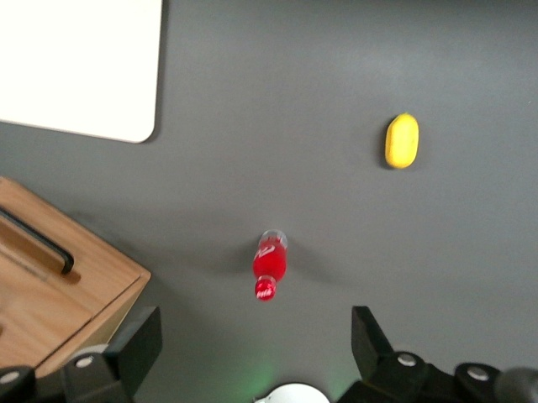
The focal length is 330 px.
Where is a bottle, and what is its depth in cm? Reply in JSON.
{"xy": [270, 258], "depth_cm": 49.1}
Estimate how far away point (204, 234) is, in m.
0.62
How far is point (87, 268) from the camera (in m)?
0.55
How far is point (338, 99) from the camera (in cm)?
54.4
